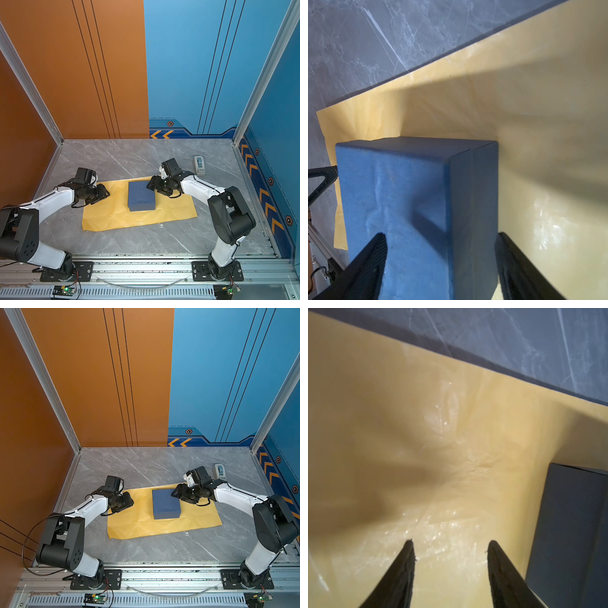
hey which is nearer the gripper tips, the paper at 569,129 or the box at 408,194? box
